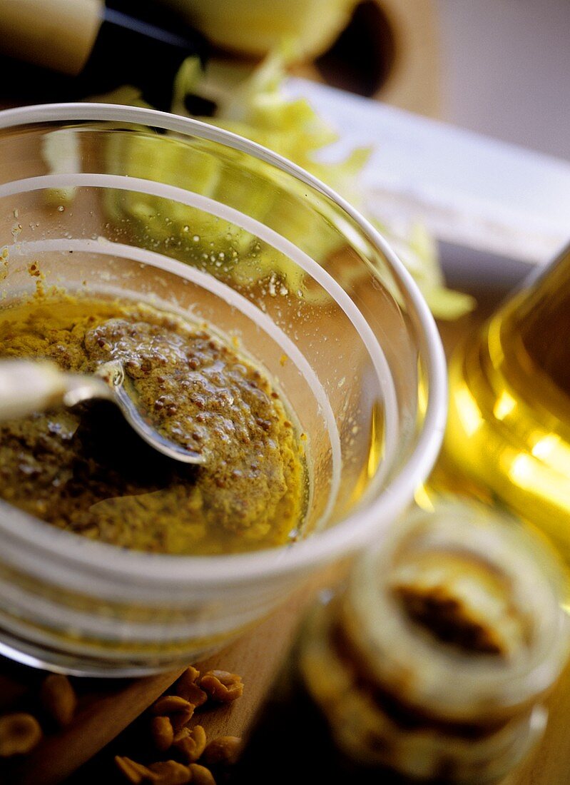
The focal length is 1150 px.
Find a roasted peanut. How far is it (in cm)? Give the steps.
Location: (58, 699)
Endpoints: (51, 674), (65, 724)
Size in the image = √((65 - 51)² + (724 - 674)²) = 52 px
Real size ≈ 1.3 cm
Depth = focal length × real size / size in the image = 1150 × 1.3 / 52 = 28.8 cm
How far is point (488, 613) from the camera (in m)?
0.274
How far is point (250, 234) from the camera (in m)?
0.340
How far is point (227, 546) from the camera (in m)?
0.306
